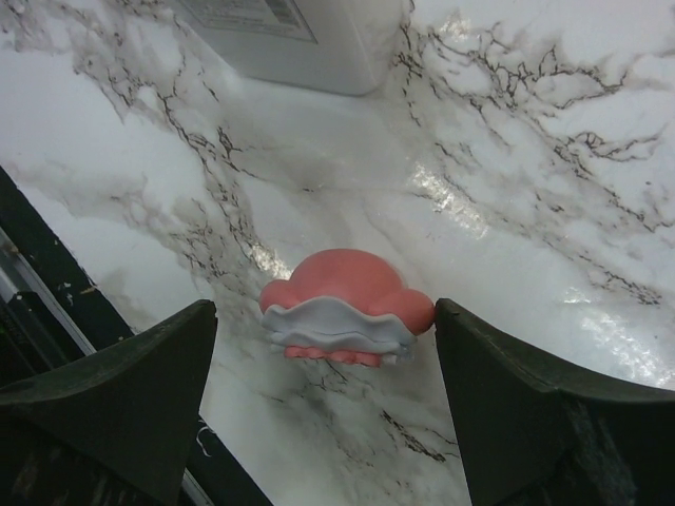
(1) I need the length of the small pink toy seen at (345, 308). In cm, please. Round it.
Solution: close to 6 cm
